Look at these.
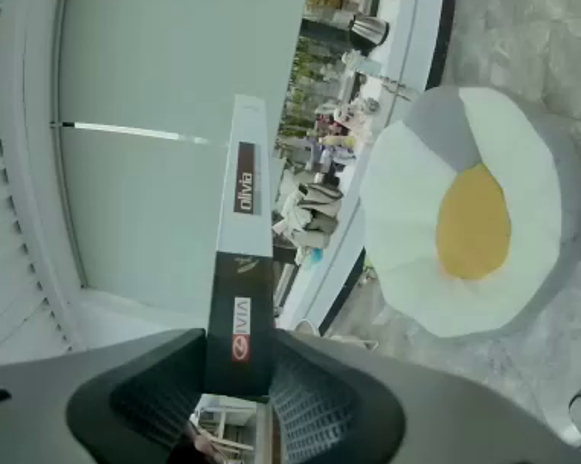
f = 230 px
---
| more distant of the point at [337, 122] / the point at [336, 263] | The point at [336, 263] |
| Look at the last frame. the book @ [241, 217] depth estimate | 0.13 metres |
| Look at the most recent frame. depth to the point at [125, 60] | 1.01 metres |
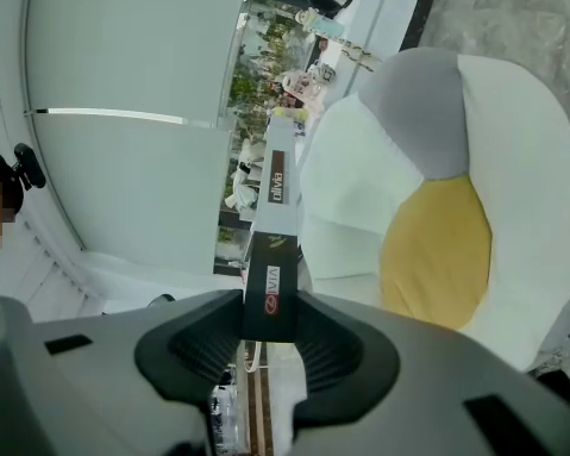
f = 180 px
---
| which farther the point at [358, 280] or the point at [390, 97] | The point at [358, 280] |
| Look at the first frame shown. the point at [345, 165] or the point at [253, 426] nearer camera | The point at [345, 165] |
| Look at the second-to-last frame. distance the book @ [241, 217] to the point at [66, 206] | 2.30 metres |
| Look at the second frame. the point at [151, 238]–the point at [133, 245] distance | 0.33 metres |
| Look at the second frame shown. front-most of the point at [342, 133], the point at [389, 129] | The point at [389, 129] |
